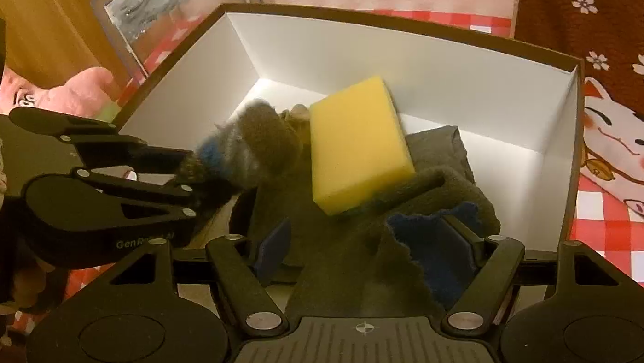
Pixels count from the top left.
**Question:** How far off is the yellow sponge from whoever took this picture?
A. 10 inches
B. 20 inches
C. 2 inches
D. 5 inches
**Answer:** A. 10 inches

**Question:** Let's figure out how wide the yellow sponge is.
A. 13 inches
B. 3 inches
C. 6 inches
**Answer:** B. 3 inches

